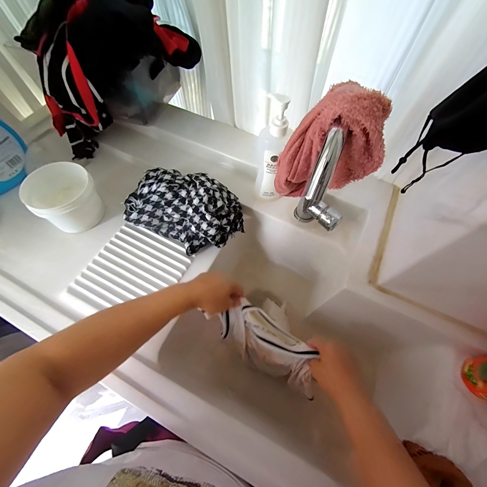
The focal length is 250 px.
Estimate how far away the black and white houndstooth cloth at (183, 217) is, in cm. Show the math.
Edge pixels: (142, 176), (243, 232)
Physical size ~ 24.7 cm
Size in pixels = sqrt((243 - 142)**2 + (232 - 176)**2) = 115 px
Depth = focal length * physical size / size in pixels = 250 * 24.7 / 115 = 53.7 cm
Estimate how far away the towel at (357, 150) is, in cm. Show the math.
Edge pixels: (374, 89), (299, 197)
Physical size ~ 16.9 cm
Size in pixels = sqrt((374 - 299)**2 + (197 - 89)**2) = 131 px
Depth = focal length * physical size / size in pixels = 250 * 16.9 / 131 = 32.3 cm
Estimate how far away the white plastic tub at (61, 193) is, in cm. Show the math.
Edge pixels: (19, 197), (100, 197)
Physical size ~ 16.8 cm
Size in pixels = 100 - 19 = 81 px
Depth = focal length * physical size / size in pixels = 250 * 16.8 / 81 = 51.9 cm
